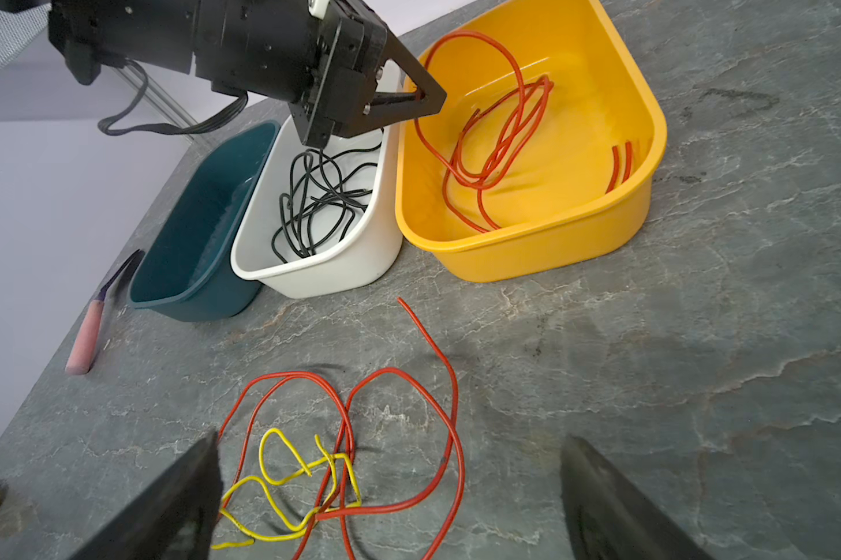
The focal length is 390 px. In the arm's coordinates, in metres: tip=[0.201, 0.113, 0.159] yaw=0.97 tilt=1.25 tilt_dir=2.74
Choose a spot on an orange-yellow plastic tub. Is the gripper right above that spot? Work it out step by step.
Orange-yellow plastic tub: at (562, 220)
Where the gripper would land: (540, 530)
Error right in the picture ≈ 0.059 m
Error up in the picture ≈ 0.116 m
Picture right, in the arm's axes = (cos(yaw), sin(yaw)) = (cos(0.97), sin(0.97)) = (0.565, 0.825)
Picture up, in the arm's axes = (-sin(yaw), cos(yaw)) = (-0.825, 0.565)
Move = error right × picture right + error up × picture up = 0.059 × (0.565, 0.825) + 0.116 × (-0.825, 0.565) = (-0.062, 0.114) m
Goal = tip + move = (0.201, 0.113) + (-0.062, 0.114) = (0.139, 0.227) m
Length of the move = √((-0.062)² + 0.114²) = 0.130 m
Lined up (within 0.02 m)? 0.130 ≥ 0.02, so no
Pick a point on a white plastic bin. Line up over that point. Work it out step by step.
White plastic bin: at (350, 261)
Where the gripper would land: (540, 530)
Error right in the picture ≈ -0.092 m
Error up in the picture ≈ 0.164 m
Picture right, in the arm's axes = (cos(yaw), sin(yaw)) = (cos(0.97), sin(0.97)) = (0.565, 0.825)
Picture up, in the arm's axes = (-sin(yaw), cos(yaw)) = (-0.825, 0.565)
Move = error right × picture right + error up × picture up = -0.092 × (0.565, 0.825) + 0.164 × (-0.825, 0.565) = (-0.187, 0.017) m
Goal = tip + move = (0.201, 0.113) + (-0.187, 0.017) = (0.014, 0.130) m
Length of the move = √((-0.187)² + 0.017²) = 0.188 m
Lined up before the move (within 0.02 m)? 0.188 ≥ 0.02, so no
